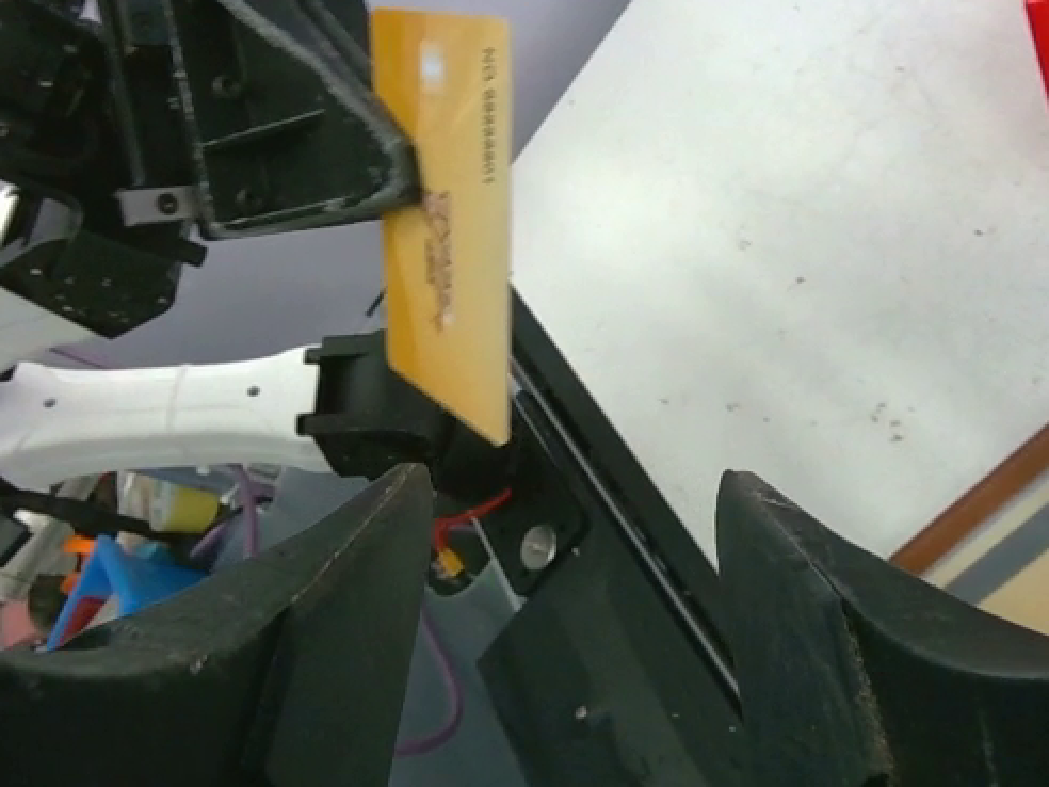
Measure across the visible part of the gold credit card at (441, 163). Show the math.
Real span ≈ 8.4 cm
Endpoints: (441, 13), (441, 404)
Span in the image = 404 − 13 = 391 px
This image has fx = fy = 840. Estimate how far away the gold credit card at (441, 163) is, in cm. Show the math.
Depth = focal length × real span / span in the image = 840 × 8.4 / 391 = 18.0 cm
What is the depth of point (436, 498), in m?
0.553
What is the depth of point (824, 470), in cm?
41.9
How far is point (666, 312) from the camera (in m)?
0.537
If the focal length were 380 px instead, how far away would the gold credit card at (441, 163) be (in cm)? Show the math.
Depth = focal length × real span / span in the image = 380 × 8.4 / 391 = 8.2 cm
